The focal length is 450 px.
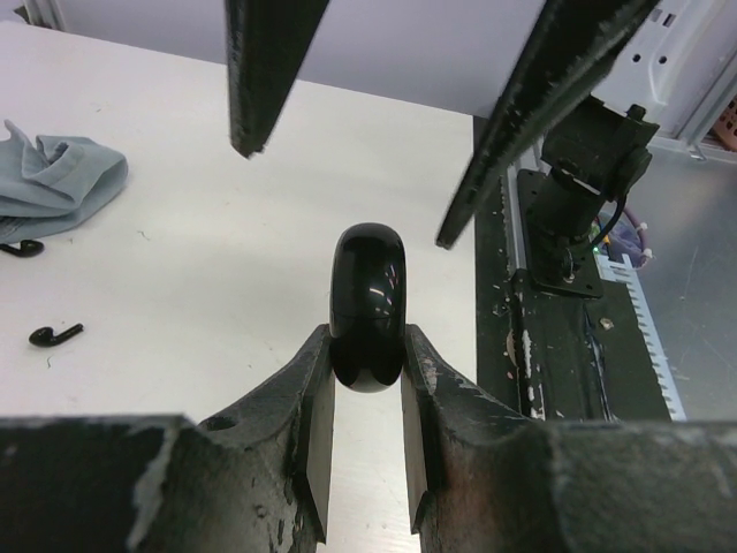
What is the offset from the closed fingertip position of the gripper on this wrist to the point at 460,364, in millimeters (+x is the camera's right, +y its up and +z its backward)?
(70, -52, -210)

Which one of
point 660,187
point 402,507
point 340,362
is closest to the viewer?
point 340,362

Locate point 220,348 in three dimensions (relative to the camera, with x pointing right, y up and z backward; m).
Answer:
(-0.117, -0.055, -0.337)

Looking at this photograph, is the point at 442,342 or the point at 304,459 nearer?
the point at 304,459

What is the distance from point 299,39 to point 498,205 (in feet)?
1.386

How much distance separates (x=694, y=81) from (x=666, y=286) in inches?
14.91

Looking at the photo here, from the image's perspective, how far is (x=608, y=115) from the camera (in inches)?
14.44

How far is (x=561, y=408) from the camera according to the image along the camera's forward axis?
13.43 inches

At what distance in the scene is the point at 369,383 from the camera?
118 millimetres

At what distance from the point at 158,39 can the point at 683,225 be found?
2.630 feet

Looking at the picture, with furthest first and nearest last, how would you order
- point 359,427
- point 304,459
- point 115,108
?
1. point 115,108
2. point 359,427
3. point 304,459

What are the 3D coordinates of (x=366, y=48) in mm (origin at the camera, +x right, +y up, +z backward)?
(-13, 341, -673)

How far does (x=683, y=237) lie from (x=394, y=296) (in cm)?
53.3

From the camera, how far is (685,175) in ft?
2.024

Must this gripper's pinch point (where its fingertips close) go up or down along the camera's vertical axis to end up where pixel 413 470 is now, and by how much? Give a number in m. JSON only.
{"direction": "down", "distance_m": 0.028}

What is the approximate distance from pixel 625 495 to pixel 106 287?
403 mm

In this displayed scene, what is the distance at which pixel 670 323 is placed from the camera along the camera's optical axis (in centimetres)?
41.9

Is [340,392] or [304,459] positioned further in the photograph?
[340,392]

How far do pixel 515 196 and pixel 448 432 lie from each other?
502 millimetres

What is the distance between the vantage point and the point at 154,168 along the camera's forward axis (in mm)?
470

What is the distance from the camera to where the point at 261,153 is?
20.26 inches

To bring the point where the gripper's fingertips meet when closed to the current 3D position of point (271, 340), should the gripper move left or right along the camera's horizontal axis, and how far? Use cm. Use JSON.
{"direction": "left", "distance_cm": 7.9}

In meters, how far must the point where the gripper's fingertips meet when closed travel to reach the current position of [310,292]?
0.243

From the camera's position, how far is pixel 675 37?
0.330 meters

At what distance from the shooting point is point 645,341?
1.297ft

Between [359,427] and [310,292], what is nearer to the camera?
[359,427]

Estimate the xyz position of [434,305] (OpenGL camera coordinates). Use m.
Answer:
(0.052, -0.027, -0.398)
